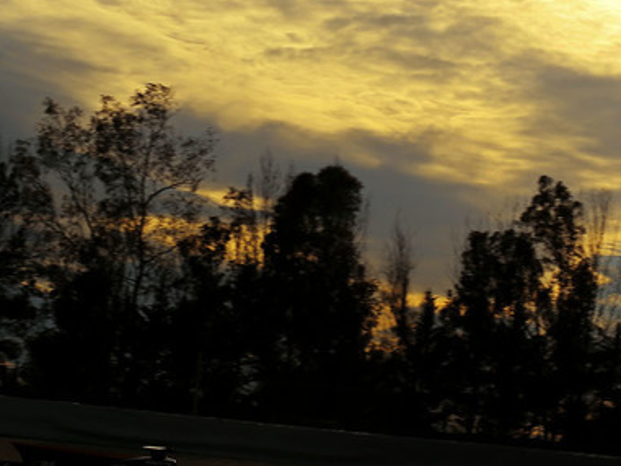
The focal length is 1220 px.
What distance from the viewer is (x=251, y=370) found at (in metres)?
51.5

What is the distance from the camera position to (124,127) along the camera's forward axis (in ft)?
152

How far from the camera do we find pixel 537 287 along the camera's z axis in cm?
5464

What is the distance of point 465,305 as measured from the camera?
55.2 m

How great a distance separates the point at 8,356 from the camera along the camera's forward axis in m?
53.1

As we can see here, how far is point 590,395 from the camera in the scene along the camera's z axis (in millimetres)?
50900

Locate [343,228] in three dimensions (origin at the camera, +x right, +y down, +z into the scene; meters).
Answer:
(1.59, -0.20, 59.63)

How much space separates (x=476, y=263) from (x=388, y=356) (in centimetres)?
622

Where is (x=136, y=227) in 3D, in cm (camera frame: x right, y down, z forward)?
(-651, -19, 4668)

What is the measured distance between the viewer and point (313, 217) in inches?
2319

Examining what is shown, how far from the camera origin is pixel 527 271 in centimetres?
5506

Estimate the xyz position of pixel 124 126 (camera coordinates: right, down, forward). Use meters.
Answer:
(-6.85, -3.94, 46.40)

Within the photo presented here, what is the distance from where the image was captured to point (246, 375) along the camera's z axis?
50038 mm
